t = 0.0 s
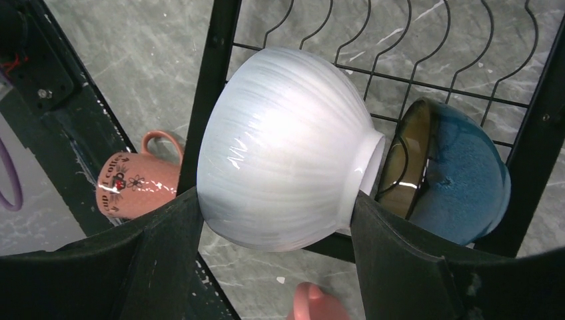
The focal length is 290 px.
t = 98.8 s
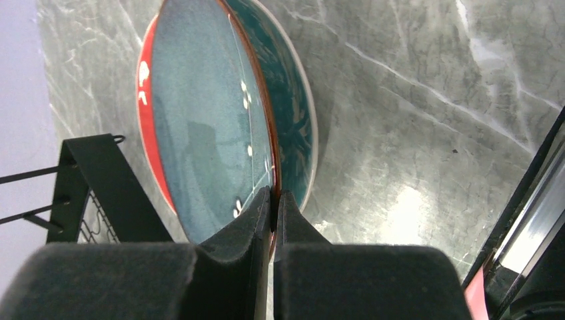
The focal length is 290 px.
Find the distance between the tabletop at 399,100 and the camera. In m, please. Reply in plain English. Measured from the camera, the tabletop at 399,100 is 0.167 m away.
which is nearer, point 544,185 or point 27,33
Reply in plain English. Between point 544,185 and point 27,33, the one closer to the camera is point 544,185.
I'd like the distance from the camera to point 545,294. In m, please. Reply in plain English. Relative to the camera, point 545,294 sits at a depth of 0.135 m.
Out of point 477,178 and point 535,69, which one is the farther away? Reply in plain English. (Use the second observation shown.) Of the pair point 477,178 and point 535,69, the one farther out is point 477,178.
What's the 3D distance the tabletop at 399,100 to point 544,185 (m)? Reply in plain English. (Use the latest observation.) The estimated distance from point 544,185 to the tabletop at 399,100 is 0.080 m.
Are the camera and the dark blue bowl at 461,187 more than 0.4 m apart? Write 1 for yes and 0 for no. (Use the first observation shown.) 0
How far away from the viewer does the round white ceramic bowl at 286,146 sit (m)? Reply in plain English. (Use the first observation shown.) The distance from the camera to the round white ceramic bowl at 286,146 comes out to 0.121 m.
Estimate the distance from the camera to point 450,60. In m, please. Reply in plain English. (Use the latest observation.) Point 450,60 sits 0.148 m from the camera.
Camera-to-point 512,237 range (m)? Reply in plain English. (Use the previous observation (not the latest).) Point 512,237 lies at roughly 0.228 m from the camera.
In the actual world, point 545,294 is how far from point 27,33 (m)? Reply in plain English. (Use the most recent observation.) The vector from point 545,294 to point 27,33 has a length of 0.737 m.
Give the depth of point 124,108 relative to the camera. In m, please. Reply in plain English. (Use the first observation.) Along the camera's viewing axis, point 124,108 is 0.337 m out.
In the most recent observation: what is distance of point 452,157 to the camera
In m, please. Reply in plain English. The distance from the camera to point 452,157 is 0.157 m.
